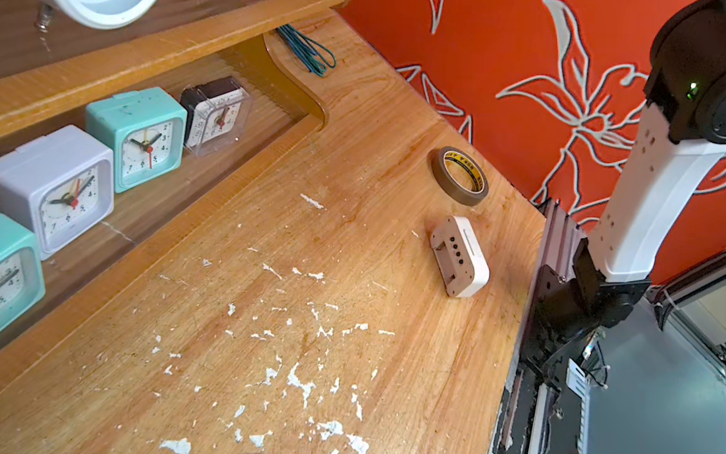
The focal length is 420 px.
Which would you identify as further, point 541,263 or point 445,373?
point 541,263

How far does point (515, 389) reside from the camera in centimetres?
46.9

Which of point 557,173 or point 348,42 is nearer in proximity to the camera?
point 348,42

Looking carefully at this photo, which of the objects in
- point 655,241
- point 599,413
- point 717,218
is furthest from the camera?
point 717,218

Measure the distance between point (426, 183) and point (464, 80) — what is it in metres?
0.293

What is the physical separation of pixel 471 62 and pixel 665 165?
0.498 meters

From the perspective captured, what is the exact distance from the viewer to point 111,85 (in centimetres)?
22.6

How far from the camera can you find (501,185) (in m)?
0.723

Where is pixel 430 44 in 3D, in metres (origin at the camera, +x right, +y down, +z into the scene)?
(0.133, -0.323, 0.795)

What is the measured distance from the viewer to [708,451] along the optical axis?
0.594 meters

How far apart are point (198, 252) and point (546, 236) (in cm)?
56.7

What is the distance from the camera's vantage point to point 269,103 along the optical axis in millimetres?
523

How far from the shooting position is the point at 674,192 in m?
0.356

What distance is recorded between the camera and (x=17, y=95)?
0.642 ft

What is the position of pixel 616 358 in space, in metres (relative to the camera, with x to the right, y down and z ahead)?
(0.396, 0.191, 0.612)

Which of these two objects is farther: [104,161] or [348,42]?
[348,42]

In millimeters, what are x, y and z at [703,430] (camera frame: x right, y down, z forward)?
(549, 307, 617)

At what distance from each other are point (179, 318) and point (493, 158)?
0.673 meters

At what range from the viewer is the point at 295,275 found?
410 millimetres

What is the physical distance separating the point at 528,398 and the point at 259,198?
37.0 cm

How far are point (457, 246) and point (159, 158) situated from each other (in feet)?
1.040

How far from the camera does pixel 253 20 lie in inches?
12.45

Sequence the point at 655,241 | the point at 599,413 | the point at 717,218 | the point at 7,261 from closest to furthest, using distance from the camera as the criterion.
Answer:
the point at 7,261, the point at 655,241, the point at 599,413, the point at 717,218
